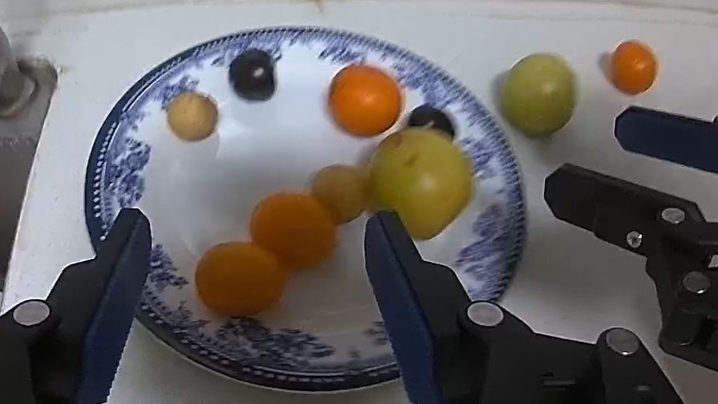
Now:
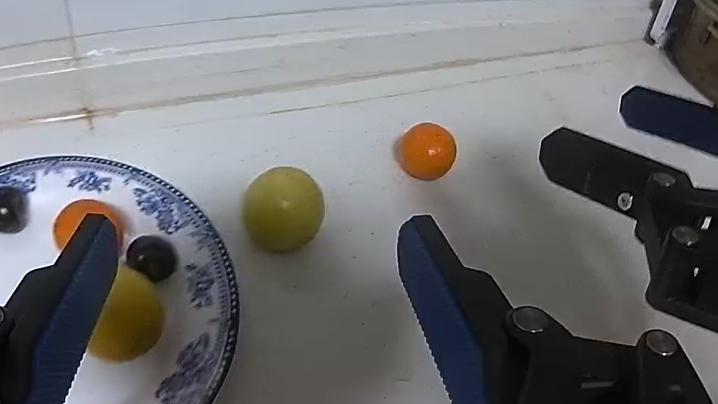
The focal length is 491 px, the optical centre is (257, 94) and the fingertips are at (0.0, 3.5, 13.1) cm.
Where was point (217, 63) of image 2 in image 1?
out of view
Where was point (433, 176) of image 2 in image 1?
[636, 91]
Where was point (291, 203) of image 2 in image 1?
[553, 88]
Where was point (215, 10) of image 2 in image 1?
out of view
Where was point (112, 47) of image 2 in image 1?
out of view
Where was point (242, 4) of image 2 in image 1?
out of view
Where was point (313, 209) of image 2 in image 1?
[570, 96]
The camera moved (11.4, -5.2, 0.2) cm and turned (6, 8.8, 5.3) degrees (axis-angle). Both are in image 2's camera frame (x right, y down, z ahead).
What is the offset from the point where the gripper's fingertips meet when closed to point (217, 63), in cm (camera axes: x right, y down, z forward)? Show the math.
Match in image 1: out of view, so can't triangulate
Depth by eye: about 38.2 cm
Right of the camera = (x - centre x) * depth / focal length = (217 - 257) * 38.2 / 491 = -3.1 cm
Down from the camera = (y - centre y) * depth / focal length = (63 - 94) * 38.2 / 491 = -2.4 cm
From the fingertips = (right, down, depth) - fingertips = (-3.1, -2.4, 38.2) - (0.0, 3.5, 13.1) = (-3.1, -5.9, 25.1) cm
If I closed now, would that point be between the fingertips? no
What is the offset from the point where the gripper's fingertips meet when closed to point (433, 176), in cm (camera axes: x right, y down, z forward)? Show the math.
Match in image 1: (636, 91)
Lens distortion: too large to triangulate
Depth by eye: about 32.1 cm
Right of the camera: about 12.2 cm
Down from the camera: about 5.7 cm
From the fingertips = (right, down, depth) - fingertips = (12.2, 5.7, 32.1) - (0.0, 3.5, 13.1) = (12.2, 2.2, 19.0) cm
If I closed now, would that point be between the fingertips? no
